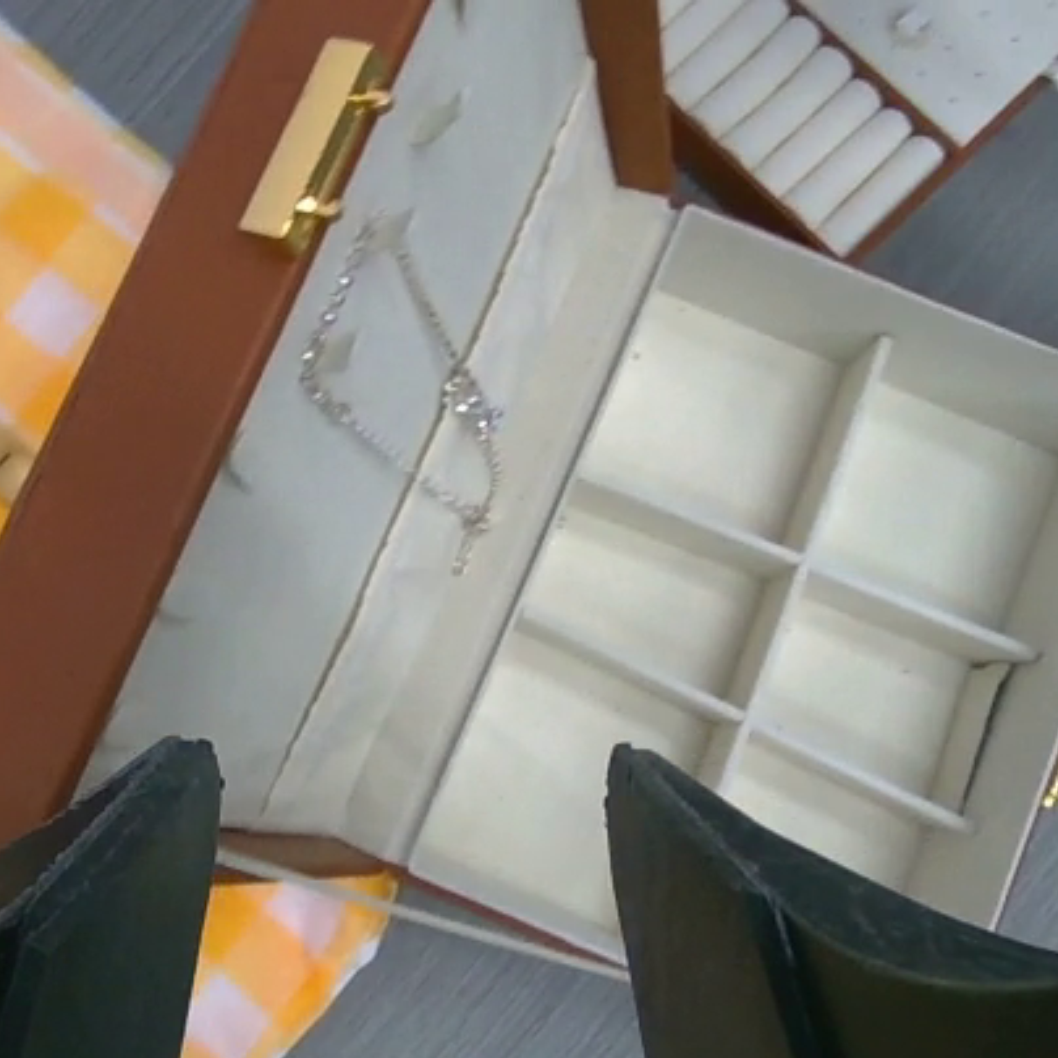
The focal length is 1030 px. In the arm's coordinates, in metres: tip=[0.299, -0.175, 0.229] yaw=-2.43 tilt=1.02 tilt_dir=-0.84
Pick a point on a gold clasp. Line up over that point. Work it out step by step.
Gold clasp: pixel (299, 195)
Spot straight below the gripper: (431, 771)
Gap right in the picture ≈ -0.016 m
Gap up in the picture ≈ 0.081 m
Picture right, in the arm's axes = (cos(yaw), sin(yaw)) = (cos(-2.43), sin(-2.43)) = (-0.757, -0.653)
Picture up, in the arm's axes = (-sin(yaw), cos(yaw)) = (0.653, -0.757)
Move = gap right · picture right + gap up · picture up = -0.016 · (-0.757, -0.653) + 0.081 · (0.653, -0.757) = (0.065, -0.051) m
Target = tip + move = (0.299, -0.175) + (0.065, -0.051) = (0.364, -0.226) m
Length of the move = √(0.065² + (-0.051)²) = 0.083 m
Lined up to begin with (within 0.02 m)? 0.083 ≥ 0.02, so no
